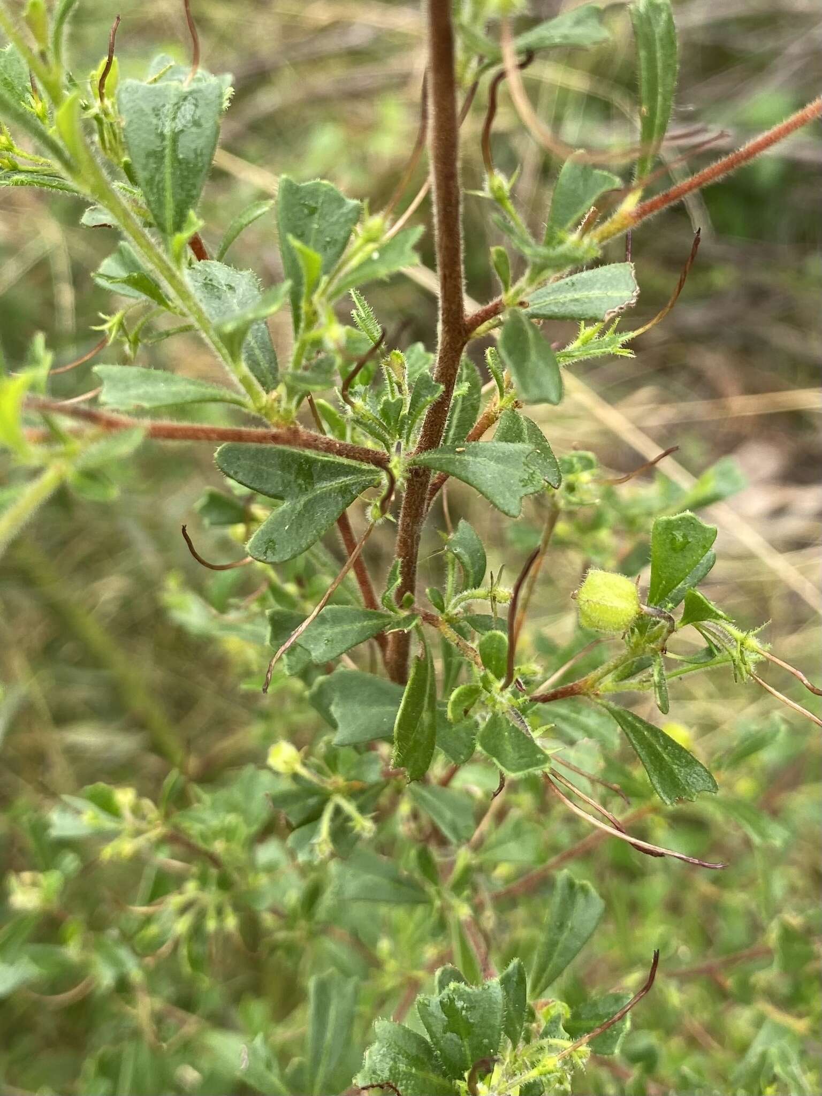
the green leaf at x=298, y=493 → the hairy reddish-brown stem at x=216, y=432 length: 1.8 cm
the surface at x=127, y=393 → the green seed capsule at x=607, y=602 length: 6.2 cm
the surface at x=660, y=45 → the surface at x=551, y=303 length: 3.2 cm
